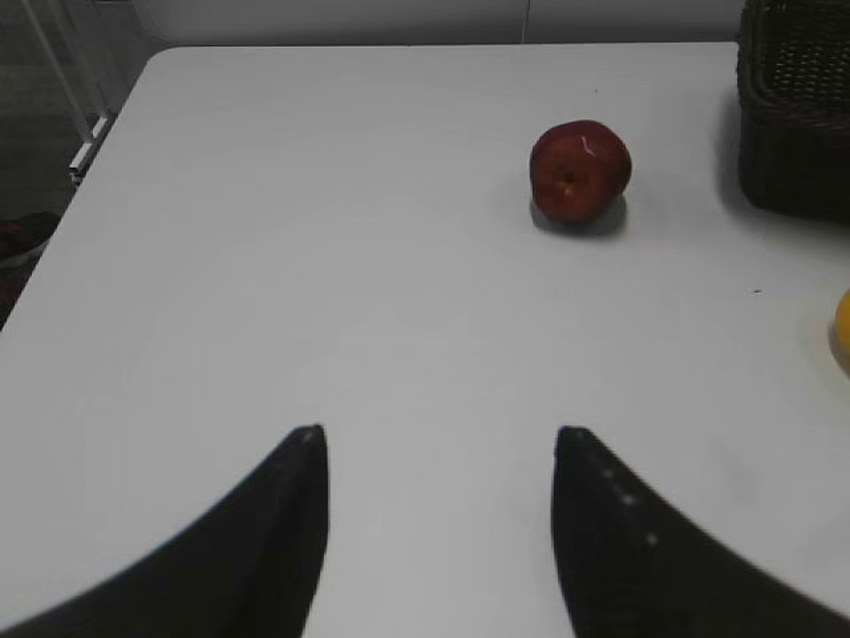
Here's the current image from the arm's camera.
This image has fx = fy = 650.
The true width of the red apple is 7.2 cm.
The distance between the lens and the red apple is 45.8 cm.
